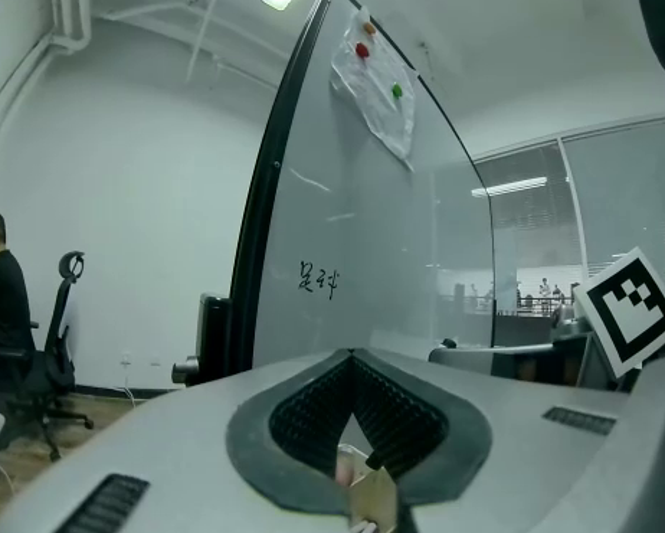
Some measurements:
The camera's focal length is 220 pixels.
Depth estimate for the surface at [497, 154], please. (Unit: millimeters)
The surface at [497, 154] sits about 1552 mm away.
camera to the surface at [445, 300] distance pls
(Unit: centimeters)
44 cm from the camera.
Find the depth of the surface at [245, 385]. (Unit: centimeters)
7 cm from the camera.
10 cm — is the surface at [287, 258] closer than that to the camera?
no
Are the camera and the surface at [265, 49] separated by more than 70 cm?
yes
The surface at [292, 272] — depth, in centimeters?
It's 19 cm away.
